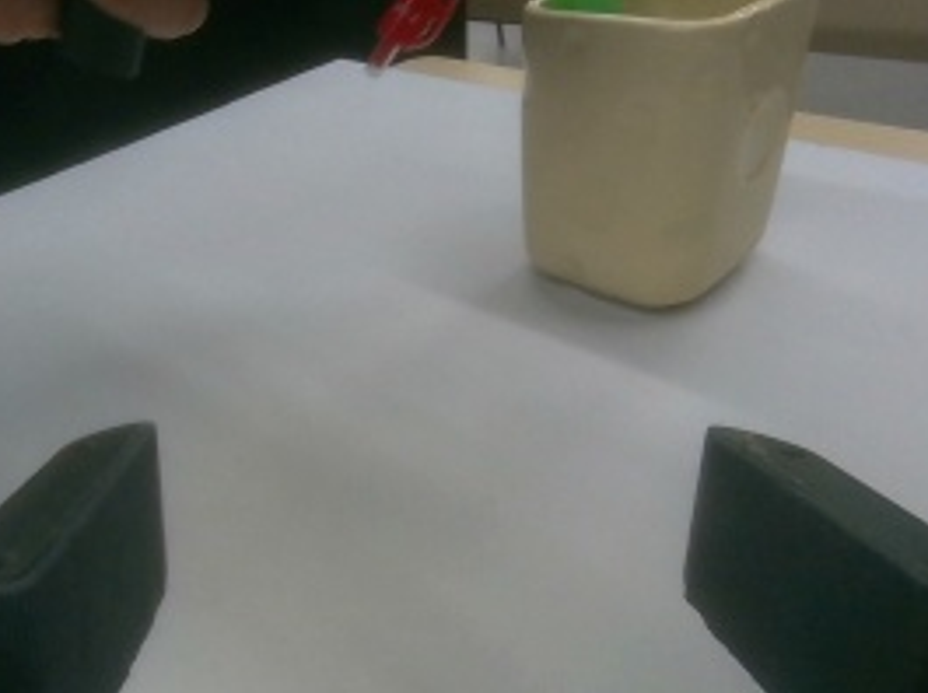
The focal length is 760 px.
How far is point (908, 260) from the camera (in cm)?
31.9
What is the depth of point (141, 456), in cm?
9.0
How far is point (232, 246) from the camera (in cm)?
40.7
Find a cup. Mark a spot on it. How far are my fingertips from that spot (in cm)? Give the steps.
Where the fingertips would meet: pixel (416, 461), depth ≈ 11.2 cm
Cup: pixel (663, 138), depth ≈ 26.0 cm
Forward = object depth − fingertip depth = 26.0 − 11.2 = 14.8 cm
Right of the fingertips ≈ 9.7 cm
Down from the fingertips ≈ -10.2 cm
Total distance = √(forward² + right² + down²) = √(14.8² + 9.7² + (-10.2)²) = 20.4 cm
